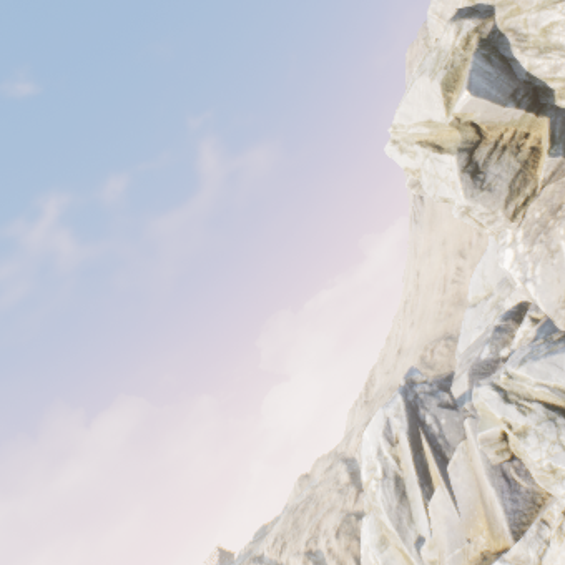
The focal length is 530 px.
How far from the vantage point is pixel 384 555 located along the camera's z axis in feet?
84.1

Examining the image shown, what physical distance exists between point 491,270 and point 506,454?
14.8 m

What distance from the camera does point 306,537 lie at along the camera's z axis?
4121 centimetres

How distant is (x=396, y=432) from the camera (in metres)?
26.0

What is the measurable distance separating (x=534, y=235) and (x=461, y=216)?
406 cm

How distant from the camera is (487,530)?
20.2 m

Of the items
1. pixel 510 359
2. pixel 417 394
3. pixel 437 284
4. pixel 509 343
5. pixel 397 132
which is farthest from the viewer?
pixel 437 284

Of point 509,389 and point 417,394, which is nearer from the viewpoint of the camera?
point 509,389

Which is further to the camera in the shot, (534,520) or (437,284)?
(437,284)

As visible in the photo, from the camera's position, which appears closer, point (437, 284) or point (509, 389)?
point (509, 389)

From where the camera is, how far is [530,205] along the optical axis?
2364 centimetres

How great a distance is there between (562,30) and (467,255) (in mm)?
34382

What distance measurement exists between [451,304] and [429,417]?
1083 inches

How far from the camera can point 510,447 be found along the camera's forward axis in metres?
20.1

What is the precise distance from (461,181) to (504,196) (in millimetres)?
1945

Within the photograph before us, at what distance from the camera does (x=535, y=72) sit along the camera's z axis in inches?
814

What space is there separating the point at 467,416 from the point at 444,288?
32.9 metres

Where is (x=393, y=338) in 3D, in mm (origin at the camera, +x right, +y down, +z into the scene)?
(14931, 6858, 74593)

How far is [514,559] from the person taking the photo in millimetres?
18423

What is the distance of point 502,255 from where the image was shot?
25.0 meters

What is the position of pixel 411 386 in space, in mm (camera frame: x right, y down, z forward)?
(5994, 4587, 26092)

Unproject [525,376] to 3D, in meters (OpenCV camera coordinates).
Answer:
(8.27, 2.99, 19.10)

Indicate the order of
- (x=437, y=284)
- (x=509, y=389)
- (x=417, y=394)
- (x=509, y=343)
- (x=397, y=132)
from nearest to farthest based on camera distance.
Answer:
(x=509, y=389)
(x=509, y=343)
(x=417, y=394)
(x=397, y=132)
(x=437, y=284)
